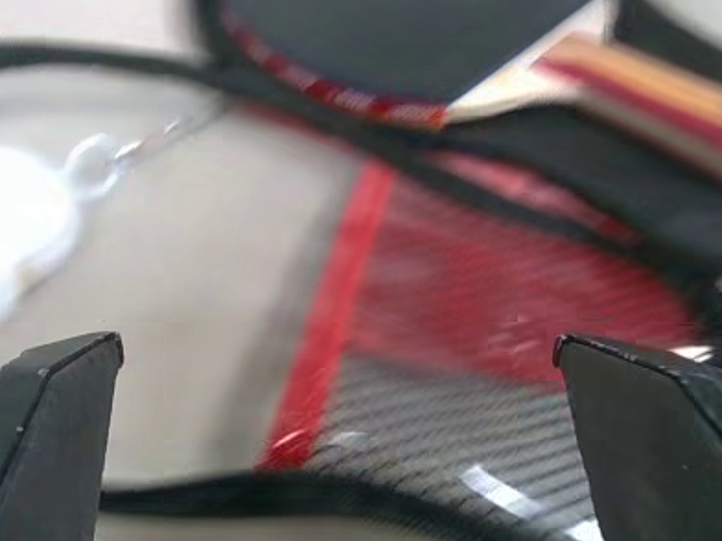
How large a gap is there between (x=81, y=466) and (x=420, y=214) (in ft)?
0.521

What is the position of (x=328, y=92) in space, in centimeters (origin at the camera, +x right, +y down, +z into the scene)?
(-1.1, -6.0, 25.0)

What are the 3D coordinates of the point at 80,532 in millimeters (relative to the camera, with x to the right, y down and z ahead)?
(-31, 29, 77)

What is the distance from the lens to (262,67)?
0.840ft

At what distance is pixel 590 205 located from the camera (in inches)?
9.20

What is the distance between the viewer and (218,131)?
0.242m

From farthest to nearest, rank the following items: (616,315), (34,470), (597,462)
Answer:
(616,315) → (597,462) → (34,470)

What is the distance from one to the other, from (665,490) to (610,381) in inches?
0.67

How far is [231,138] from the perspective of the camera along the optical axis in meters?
0.240

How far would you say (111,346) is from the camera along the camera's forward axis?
0.315 feet

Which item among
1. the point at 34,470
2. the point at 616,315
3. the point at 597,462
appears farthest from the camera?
the point at 616,315

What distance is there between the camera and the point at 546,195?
23.5 cm

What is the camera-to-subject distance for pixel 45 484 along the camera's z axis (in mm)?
68

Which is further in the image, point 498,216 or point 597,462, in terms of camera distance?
point 498,216

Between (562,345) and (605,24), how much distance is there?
0.223 metres

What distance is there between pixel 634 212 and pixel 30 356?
0.196 meters

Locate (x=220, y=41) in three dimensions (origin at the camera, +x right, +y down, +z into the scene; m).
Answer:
(-0.052, -0.084, 0.266)

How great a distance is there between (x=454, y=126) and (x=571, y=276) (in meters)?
0.067

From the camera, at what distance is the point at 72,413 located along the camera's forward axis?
0.077m

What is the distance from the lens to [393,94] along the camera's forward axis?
252 millimetres

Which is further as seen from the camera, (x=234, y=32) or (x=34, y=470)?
(x=234, y=32)

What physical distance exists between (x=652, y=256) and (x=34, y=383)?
194mm
